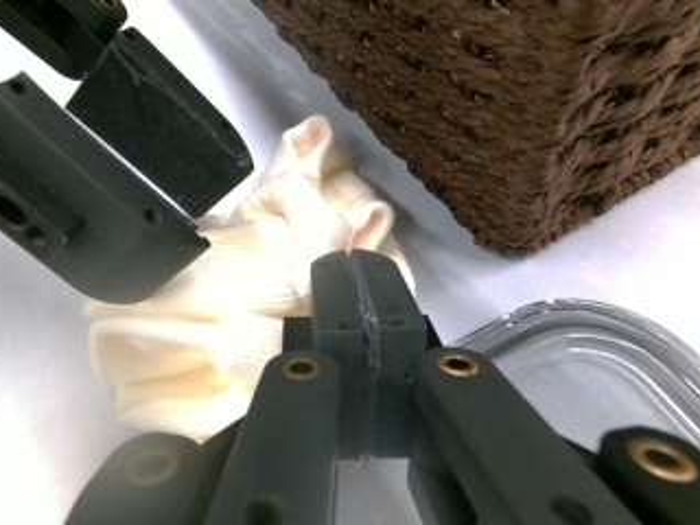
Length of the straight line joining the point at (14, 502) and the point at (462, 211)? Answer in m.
Estimated: 0.144 meters.
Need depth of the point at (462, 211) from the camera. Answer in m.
Around 0.140 meters.
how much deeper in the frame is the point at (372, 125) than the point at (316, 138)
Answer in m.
It's 0.045 meters deeper.
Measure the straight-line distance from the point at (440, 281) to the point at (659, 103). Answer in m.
Roughly 0.067 meters in a straight line.
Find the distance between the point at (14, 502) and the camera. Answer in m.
Roughly 0.115 meters from the viewpoint.
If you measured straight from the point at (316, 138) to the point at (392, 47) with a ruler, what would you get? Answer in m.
They're about 0.042 meters apart.
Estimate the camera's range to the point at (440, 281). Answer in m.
It's 0.140 meters away.
